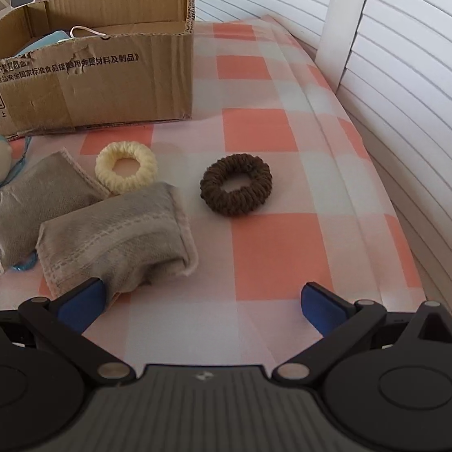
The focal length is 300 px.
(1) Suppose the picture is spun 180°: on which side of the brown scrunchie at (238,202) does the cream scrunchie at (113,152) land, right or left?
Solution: right
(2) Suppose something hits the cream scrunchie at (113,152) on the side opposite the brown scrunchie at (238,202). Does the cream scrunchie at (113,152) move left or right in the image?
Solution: right
